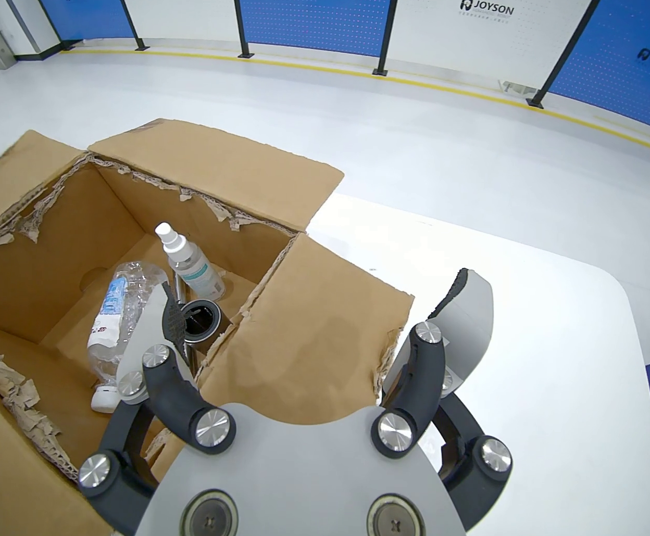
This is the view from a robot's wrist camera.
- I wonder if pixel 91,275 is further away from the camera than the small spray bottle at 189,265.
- Yes.
